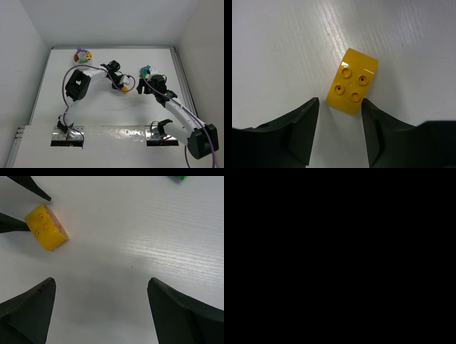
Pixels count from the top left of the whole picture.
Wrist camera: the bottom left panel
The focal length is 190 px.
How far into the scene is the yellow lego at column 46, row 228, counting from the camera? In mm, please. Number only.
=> 242
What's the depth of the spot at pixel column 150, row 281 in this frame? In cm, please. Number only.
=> 14.3
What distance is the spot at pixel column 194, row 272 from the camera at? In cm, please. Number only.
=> 24.9
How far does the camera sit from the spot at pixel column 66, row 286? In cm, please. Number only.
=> 27.2
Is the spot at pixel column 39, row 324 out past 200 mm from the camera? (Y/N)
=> N
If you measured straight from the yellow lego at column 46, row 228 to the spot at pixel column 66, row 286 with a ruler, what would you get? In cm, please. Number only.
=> 8.9
